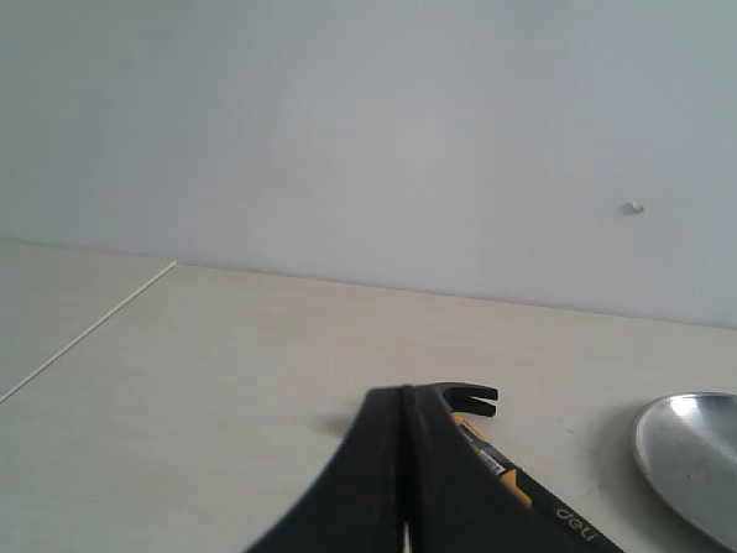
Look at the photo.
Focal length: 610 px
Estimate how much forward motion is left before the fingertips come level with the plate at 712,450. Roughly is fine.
Roughly 29 cm.
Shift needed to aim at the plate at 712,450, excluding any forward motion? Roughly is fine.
24 cm to the right, 22 cm down.
